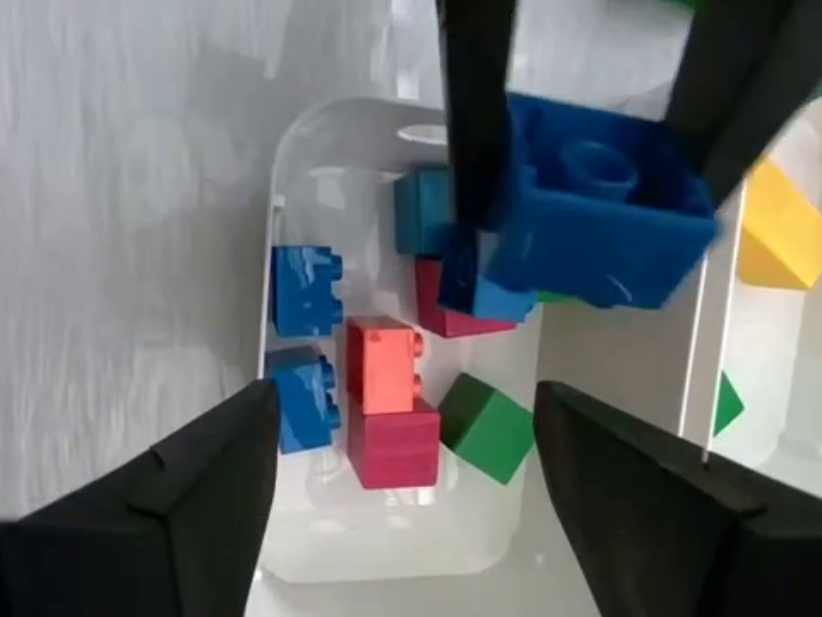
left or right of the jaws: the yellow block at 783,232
From what I can see, right.
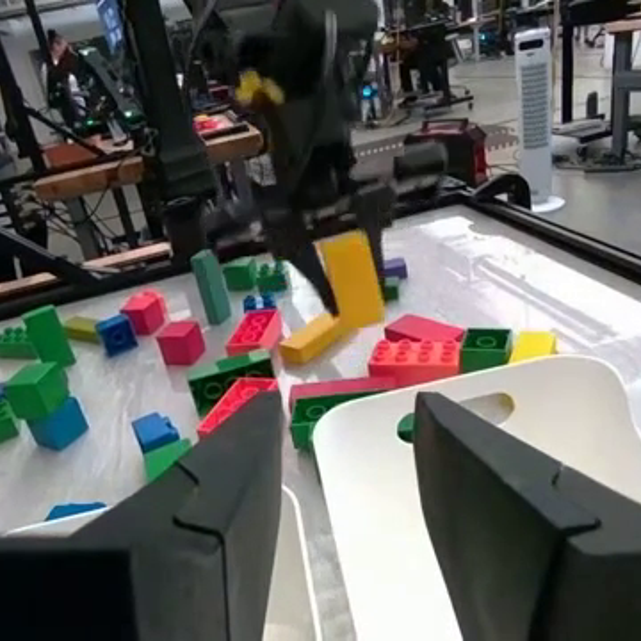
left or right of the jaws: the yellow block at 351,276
From what I can see, right.
